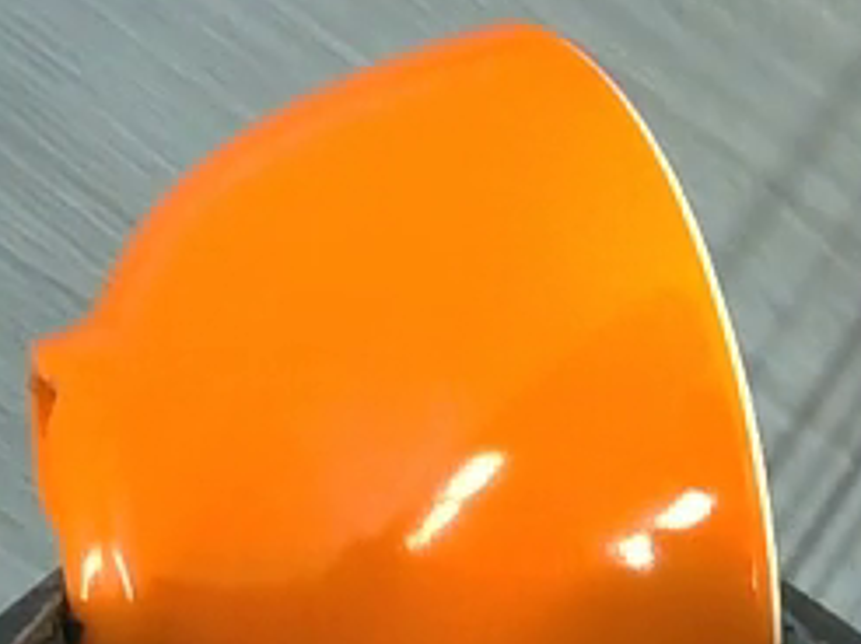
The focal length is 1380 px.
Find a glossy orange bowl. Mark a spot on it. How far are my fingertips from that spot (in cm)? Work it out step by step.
Where the fingertips would meet: pixel (430, 607), depth ≈ 14.9 cm
Glossy orange bowl: pixel (390, 432), depth ≈ 11.9 cm
Forward = object depth − fingertip depth = 11.9 − 14.9 = -3.0 cm
Right of the fingertips ≈ -0.3 cm
Down from the fingertips ≈ -1.9 cm
Distance = √(forward² + right² + down²) = √((-3.0)² + (-0.3)² + (-1.9)²) = 3.6 cm
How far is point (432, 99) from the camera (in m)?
0.135
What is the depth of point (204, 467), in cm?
12.5
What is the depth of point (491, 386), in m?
0.118
